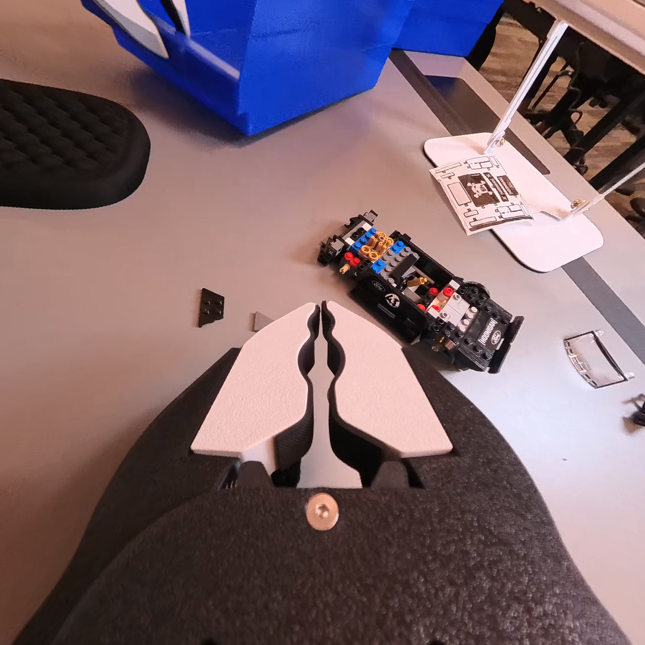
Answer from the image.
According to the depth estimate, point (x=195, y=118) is 28 cm from the camera.
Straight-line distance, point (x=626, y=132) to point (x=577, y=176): 371 cm.
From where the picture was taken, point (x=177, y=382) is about 17 cm away.
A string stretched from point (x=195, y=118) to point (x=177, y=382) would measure 28 cm.
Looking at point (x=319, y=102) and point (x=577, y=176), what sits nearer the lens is point (x=319, y=102).
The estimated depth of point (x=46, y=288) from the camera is 18 cm.
